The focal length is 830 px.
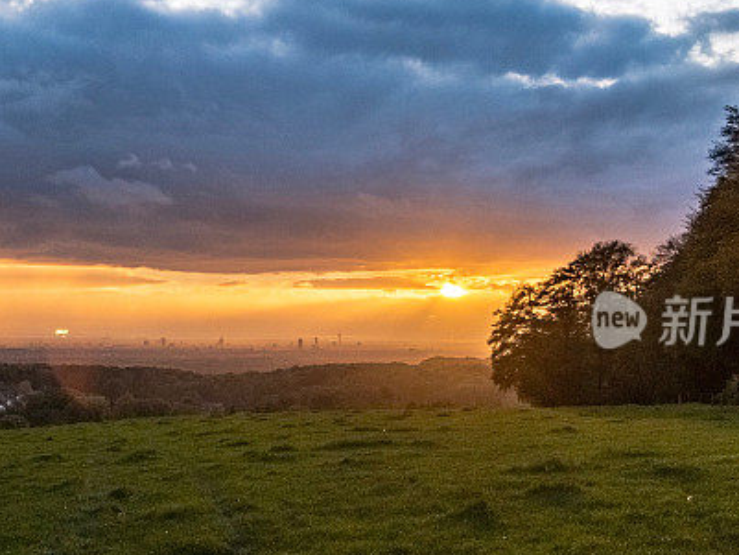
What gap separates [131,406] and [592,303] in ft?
145

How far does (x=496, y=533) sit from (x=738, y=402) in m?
46.6

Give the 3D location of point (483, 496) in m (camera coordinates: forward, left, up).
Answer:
(21.73, -2.88, -5.71)

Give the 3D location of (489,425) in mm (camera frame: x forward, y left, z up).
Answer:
(40696, -5618, -7173)

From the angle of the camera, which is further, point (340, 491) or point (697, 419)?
point (697, 419)

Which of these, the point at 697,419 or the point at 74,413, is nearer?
the point at 697,419

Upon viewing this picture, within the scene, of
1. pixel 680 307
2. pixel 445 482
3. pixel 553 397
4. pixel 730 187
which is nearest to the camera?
pixel 445 482

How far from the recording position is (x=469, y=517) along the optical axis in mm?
19730

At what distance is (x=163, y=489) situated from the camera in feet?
84.2

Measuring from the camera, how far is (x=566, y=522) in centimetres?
1871

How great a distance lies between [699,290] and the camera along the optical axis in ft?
208

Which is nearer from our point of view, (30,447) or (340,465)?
(340,465)

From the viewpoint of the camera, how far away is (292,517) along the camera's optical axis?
20.8 metres

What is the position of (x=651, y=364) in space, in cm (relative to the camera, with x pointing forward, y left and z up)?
(7455, -2378, -761)

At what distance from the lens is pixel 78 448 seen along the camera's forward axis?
3703 cm

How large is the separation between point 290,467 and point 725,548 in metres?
15.9

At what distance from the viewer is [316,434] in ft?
126

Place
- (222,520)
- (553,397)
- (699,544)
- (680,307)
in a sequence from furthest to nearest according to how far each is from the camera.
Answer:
(553,397) → (680,307) → (222,520) → (699,544)

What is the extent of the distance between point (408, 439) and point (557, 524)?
656 inches

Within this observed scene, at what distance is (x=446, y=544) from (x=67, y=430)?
1429 inches

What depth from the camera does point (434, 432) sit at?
37.7 metres

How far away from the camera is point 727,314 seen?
61.7m

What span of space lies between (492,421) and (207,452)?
15.6 m
